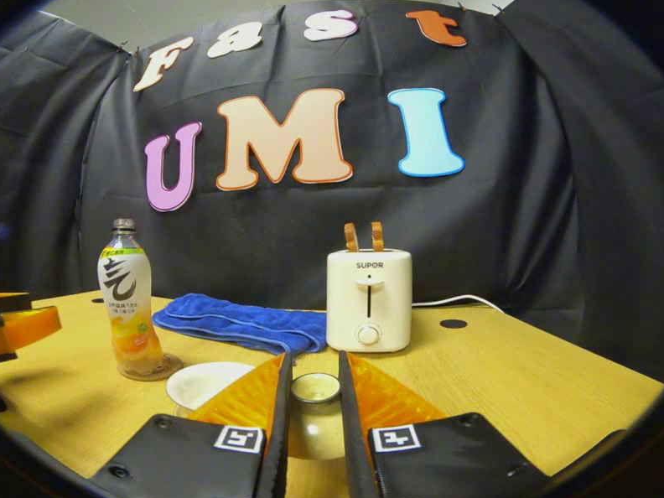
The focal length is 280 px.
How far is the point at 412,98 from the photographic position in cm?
64.1

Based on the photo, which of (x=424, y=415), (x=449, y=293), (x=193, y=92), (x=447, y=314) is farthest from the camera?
(x=193, y=92)

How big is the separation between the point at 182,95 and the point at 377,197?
85.0cm

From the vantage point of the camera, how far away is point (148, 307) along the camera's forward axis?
11.01 inches

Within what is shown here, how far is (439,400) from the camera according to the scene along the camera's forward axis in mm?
241

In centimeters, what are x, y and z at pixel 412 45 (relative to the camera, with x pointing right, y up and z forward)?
(28.5, 77.1, 62.9)

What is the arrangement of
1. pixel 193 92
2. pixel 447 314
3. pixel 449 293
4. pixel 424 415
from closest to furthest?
pixel 424 415, pixel 447 314, pixel 449 293, pixel 193 92

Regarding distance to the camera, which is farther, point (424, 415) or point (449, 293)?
point (449, 293)

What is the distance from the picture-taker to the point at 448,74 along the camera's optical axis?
0.614 metres

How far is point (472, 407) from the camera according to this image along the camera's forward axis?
0.691ft

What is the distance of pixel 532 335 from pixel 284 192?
2.335 feet

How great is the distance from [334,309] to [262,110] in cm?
67.2

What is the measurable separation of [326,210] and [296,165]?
0.167 meters

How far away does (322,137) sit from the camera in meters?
0.691

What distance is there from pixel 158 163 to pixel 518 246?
3.945 ft

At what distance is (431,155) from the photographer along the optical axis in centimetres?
64.2

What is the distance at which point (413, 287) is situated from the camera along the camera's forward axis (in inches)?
26.24

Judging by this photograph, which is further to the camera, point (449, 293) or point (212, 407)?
point (449, 293)

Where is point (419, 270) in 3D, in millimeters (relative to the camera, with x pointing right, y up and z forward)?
(223, -63, 657)

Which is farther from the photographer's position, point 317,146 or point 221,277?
point 221,277

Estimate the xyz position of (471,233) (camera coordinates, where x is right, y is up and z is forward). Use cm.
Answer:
(35.4, 4.1, 61.5)

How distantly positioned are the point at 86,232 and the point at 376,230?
1.089 m

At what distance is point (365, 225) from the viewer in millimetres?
707
